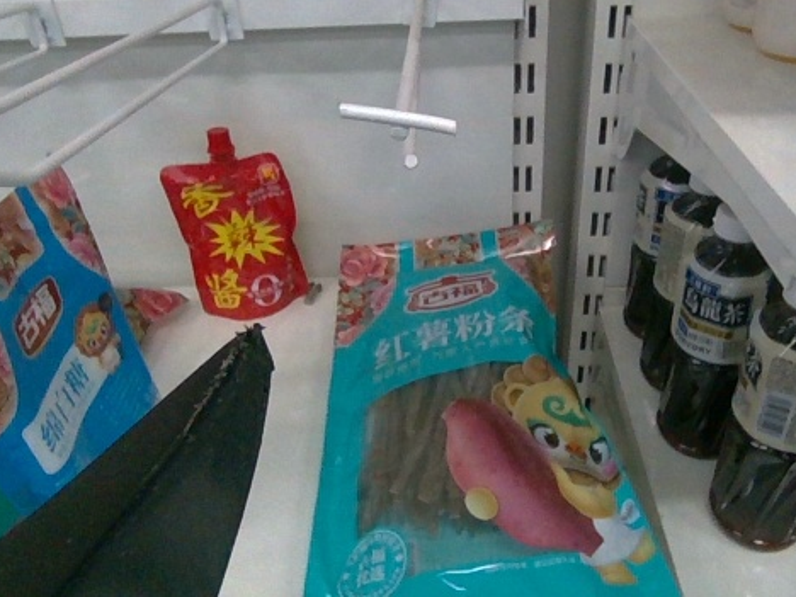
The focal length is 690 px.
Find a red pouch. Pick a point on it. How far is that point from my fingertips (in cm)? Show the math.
Where the fingertips would meet: pixel (544, 360), depth ≈ 10.0 cm
Red pouch: pixel (235, 227), depth ≈ 56.7 cm
Forward = object depth - fingertip depth = 56.7 - 10.0 = 46.7 cm
Right of the fingertips ≈ -21.6 cm
Down from the fingertips ≈ -0.5 cm
Distance = √(forward² + right² + down²) = √(46.7² + (-21.6)² + (-0.5)²) = 51.5 cm
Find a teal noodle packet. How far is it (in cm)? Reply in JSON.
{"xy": [487, 446], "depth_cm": 41.6}
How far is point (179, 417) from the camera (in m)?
0.078
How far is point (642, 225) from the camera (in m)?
0.607
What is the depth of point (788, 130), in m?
0.357
